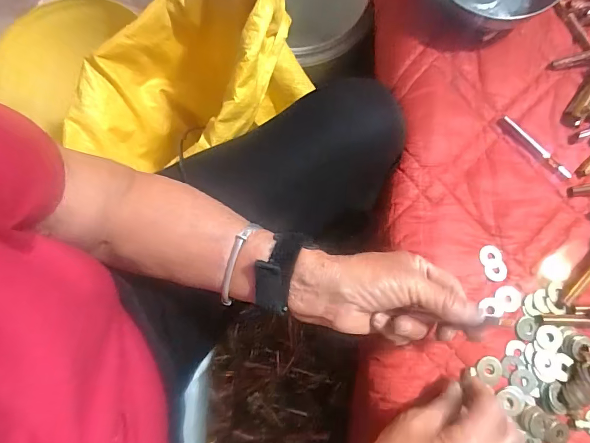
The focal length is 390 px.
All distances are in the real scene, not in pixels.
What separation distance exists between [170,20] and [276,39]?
17.3 centimetres

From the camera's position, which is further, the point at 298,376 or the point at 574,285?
the point at 298,376

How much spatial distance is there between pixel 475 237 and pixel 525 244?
0.167 ft

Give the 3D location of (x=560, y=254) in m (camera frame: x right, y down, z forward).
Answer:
(0.259, 0.032, 0.357)

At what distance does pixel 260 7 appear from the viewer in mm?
403

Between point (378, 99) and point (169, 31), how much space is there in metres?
0.359

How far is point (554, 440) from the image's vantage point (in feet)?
1.036

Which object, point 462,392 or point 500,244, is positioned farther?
point 500,244

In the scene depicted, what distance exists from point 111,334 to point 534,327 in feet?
1.173

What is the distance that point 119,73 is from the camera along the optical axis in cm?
58.0

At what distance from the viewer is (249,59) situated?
415 millimetres

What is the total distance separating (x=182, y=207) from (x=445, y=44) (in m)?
0.315

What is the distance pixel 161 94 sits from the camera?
62.8 centimetres

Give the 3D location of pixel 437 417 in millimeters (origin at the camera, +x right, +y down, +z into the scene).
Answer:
(108, 148, 285)

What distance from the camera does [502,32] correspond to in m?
0.401

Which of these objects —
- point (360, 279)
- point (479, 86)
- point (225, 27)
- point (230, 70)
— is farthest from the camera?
point (230, 70)

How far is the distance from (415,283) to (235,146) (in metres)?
0.216

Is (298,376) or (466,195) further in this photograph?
(298,376)

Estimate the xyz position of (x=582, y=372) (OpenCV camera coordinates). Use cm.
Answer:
(25.4, 13.4, 32.2)

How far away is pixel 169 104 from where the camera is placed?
2.113ft

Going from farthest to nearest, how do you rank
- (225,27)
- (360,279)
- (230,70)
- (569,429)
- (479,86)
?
1. (230,70)
2. (225,27)
3. (479,86)
4. (569,429)
5. (360,279)

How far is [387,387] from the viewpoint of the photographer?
343 millimetres

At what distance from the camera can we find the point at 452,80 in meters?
0.394
